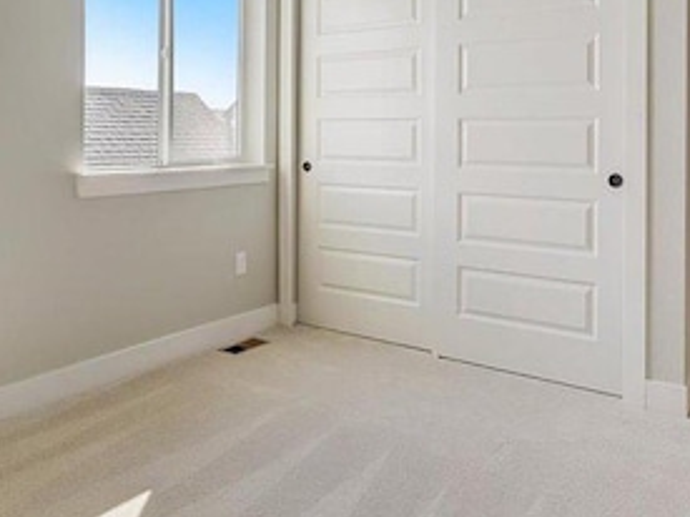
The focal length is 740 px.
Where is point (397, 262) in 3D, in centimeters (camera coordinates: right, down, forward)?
(28, 0, 410)

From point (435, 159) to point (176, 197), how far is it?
1.35 m

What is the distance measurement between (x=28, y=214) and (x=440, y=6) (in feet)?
7.33

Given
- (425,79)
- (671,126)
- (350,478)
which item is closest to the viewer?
(350,478)

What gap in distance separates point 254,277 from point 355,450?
1.70 metres

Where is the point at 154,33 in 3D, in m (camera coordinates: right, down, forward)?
(-0.97, -1.14, 3.56)

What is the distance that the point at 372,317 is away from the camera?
424cm

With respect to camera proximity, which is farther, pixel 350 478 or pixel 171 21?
pixel 171 21

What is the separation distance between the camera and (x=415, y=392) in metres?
3.44

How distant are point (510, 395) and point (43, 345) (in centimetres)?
205

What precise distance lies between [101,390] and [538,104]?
2401mm

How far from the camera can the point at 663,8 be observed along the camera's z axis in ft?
10.1

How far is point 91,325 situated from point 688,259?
103 inches

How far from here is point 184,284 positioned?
150 inches

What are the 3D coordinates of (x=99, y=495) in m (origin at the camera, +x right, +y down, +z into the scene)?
(-0.79, 0.73, 2.41)

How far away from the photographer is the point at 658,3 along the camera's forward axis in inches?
122

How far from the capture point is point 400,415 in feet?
10.4

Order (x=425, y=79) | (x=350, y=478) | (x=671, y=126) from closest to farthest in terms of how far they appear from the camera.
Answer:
(x=350, y=478)
(x=671, y=126)
(x=425, y=79)

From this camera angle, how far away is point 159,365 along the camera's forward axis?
12.1 ft

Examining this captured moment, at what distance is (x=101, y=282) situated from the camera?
335 centimetres

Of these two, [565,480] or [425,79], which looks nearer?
[565,480]

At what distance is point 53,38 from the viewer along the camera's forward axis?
2.96 m

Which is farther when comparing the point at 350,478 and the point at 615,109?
the point at 615,109
